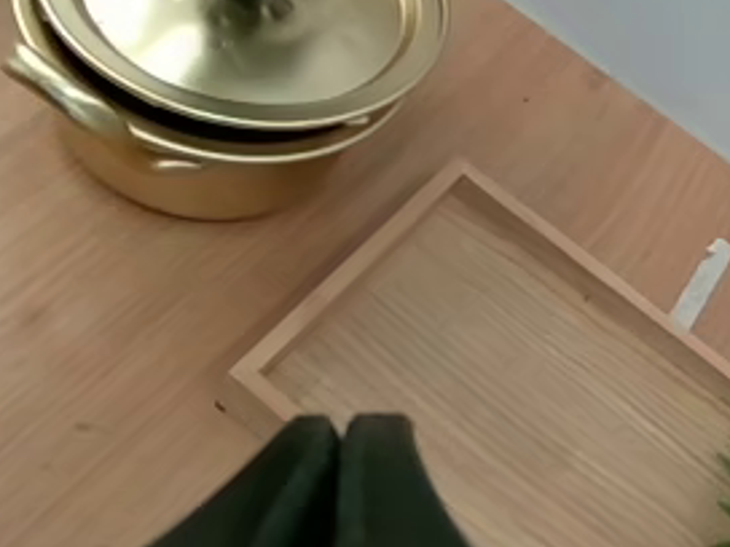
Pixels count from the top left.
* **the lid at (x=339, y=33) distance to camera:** 43.5 centimetres
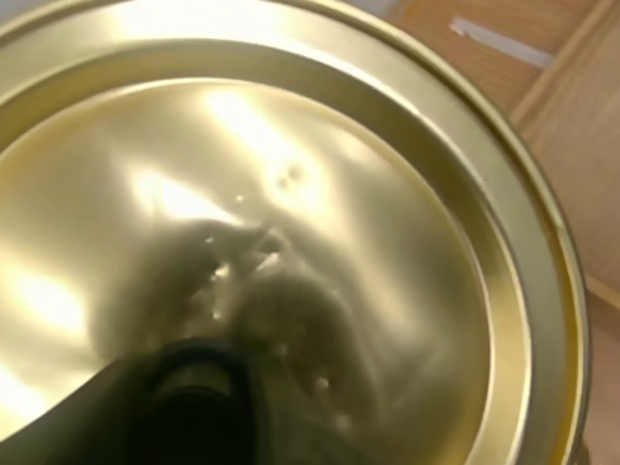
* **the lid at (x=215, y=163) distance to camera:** 13.4 centimetres
